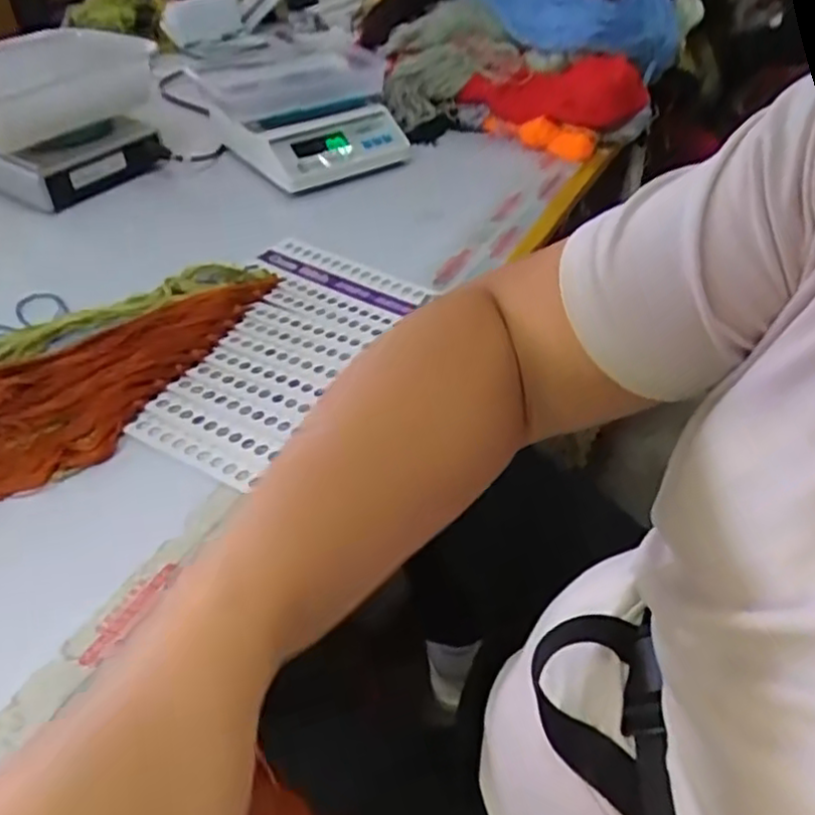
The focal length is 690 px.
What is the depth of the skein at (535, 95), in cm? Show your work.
Edges: (458, 101), (646, 88)
True size ≈ 26.9 cm
Apparent size = √((646 − 458)² + (101 − 88)²) = 188 px
Depth = focal length × true size / apparent size = 690 × 26.9 / 188 = 98.7 cm
